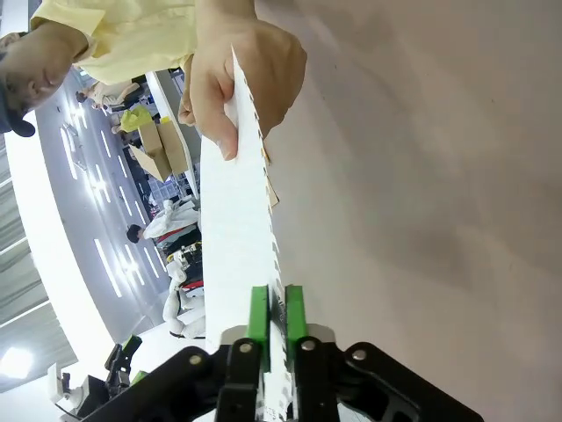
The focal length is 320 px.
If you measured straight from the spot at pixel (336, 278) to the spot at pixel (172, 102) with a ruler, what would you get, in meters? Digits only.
1.379
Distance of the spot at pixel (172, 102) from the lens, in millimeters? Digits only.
1467
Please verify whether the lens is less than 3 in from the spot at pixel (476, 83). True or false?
false
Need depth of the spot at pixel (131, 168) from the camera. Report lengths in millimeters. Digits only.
4824
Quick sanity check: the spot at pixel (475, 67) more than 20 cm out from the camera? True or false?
false
